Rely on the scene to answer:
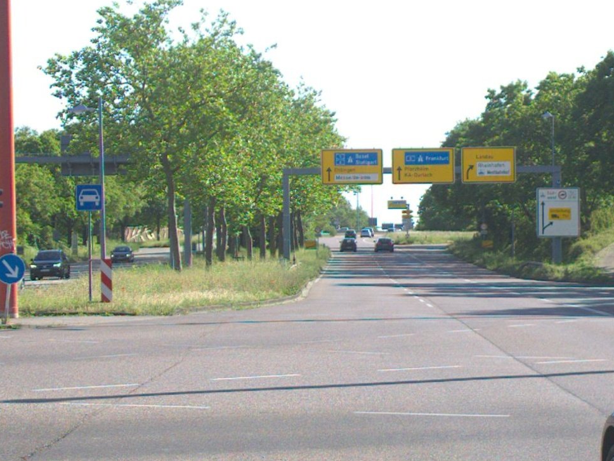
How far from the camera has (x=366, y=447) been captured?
55.8 ft

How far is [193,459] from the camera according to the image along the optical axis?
1587 centimetres

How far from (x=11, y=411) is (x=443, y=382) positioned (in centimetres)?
638

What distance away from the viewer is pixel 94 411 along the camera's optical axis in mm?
20458

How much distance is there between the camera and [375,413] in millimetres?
20257

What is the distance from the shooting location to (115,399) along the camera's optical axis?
2207cm

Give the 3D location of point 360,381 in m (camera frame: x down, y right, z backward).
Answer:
(1.75, 0.62, -25.36)

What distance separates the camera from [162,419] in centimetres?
1951

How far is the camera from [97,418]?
19624mm

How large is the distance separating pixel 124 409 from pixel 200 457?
14.8 feet

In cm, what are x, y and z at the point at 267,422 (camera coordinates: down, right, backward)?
(168, -35, -1907)

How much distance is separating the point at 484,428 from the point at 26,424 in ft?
13.0

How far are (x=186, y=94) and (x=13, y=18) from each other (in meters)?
31.4

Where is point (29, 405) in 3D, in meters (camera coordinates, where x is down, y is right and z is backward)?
(1.69, -2.71, -21.21)

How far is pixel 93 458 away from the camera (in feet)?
52.4

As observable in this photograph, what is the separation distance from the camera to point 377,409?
20.6 meters

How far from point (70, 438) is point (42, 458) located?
1669mm
